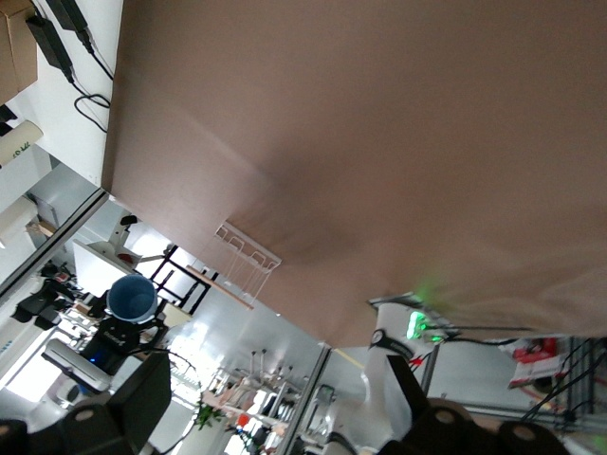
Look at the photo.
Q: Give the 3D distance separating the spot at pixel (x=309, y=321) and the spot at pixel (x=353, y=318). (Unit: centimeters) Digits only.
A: 29.0
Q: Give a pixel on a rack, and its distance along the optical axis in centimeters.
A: (x=248, y=255), 130.2 cm
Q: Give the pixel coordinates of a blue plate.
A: Not visible
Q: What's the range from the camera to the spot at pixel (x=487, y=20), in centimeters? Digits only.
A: 45.5
